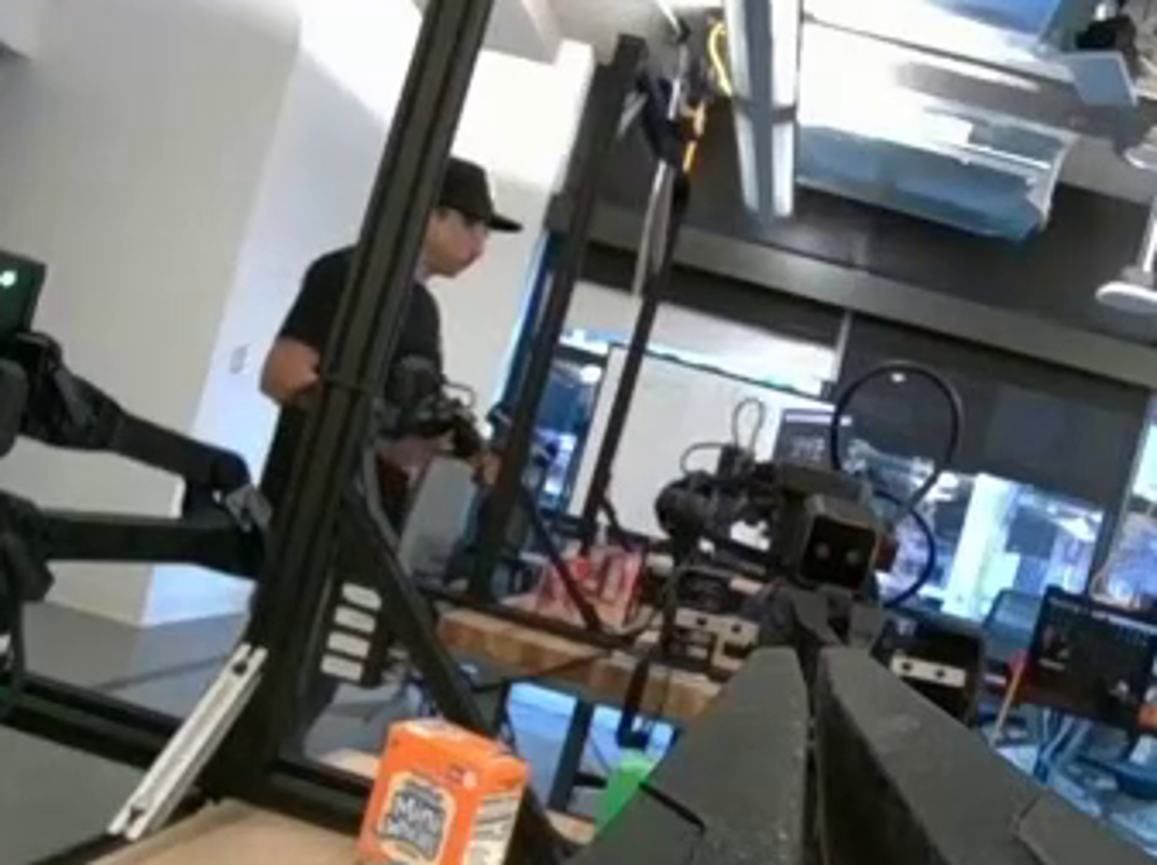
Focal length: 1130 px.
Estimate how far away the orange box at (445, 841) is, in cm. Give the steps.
Real span: about 8.3 cm
Edge pixels: (364, 818), (502, 857)
Apparent span = sqrt((502 - 364)^2 + (857 - 818)^2) = 143 px
Depth = focal length * real span / apparent span = 1130 * 8.3 / 143 = 65.6 cm
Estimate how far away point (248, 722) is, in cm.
77.9
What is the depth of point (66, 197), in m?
3.597
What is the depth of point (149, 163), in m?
3.593
